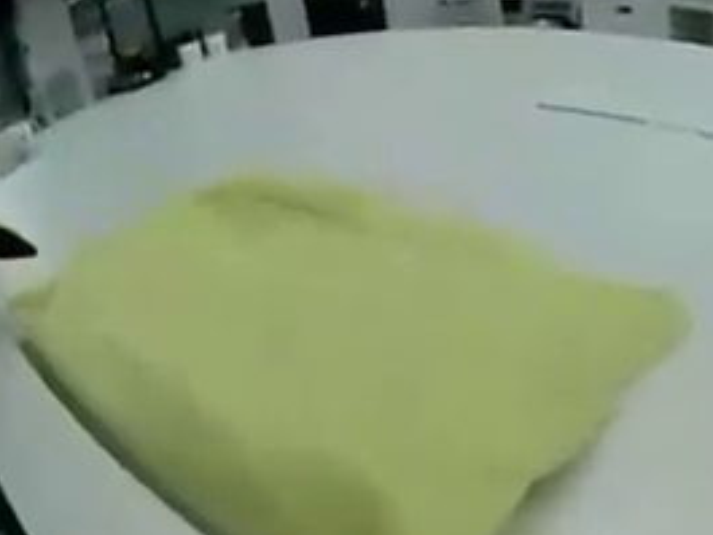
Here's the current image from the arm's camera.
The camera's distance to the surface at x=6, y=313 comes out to 41.9 centimeters.
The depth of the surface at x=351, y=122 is 63.0 centimeters.
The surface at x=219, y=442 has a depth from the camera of 19.8 centimeters.
